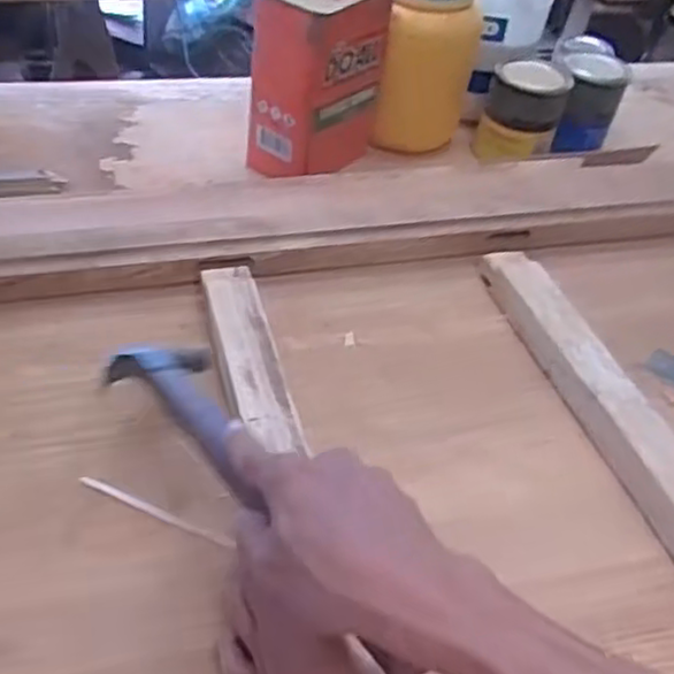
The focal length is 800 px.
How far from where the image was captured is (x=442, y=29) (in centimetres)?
109.5

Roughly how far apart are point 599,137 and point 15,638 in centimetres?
104.6

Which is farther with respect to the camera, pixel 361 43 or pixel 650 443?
pixel 361 43

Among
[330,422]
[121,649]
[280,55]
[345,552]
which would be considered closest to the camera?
[345,552]

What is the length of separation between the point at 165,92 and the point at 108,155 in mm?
215

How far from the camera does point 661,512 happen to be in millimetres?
595

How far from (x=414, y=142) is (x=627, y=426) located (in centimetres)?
66.8

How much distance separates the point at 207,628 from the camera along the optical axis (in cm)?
49.2

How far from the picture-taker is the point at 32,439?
57.6 centimetres

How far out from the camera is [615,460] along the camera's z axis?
2.095ft

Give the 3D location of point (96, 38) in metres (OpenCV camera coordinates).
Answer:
(-0.754, -0.933, 2.467)

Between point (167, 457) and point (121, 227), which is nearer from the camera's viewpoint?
point (167, 457)

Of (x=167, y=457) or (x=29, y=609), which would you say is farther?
(x=167, y=457)

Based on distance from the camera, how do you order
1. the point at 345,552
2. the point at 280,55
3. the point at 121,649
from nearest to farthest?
1. the point at 345,552
2. the point at 121,649
3. the point at 280,55

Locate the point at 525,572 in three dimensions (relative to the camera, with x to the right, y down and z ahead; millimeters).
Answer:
(131, 165, 567)

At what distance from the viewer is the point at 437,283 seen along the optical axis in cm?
75.9

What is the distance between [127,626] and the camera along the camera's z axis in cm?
48.9

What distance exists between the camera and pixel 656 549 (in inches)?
23.28

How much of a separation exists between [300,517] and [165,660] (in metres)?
0.187

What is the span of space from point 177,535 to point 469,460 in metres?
0.239

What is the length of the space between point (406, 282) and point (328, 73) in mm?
378

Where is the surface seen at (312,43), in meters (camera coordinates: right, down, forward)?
(-0.030, -0.342, 0.937)

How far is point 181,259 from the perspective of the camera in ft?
2.321
